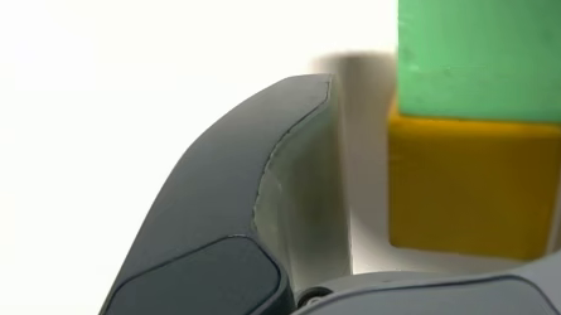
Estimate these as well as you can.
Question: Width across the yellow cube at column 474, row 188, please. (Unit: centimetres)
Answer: Something like 3.9 cm.

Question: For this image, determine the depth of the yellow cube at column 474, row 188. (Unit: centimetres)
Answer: The yellow cube at column 474, row 188 sits about 11.8 cm away.

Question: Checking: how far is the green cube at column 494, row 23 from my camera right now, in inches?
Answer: It's roughly 4.1 in from the lens.

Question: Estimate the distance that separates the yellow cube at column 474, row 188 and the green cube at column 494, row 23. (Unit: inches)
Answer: Roughly 1.5 in in a straight line.

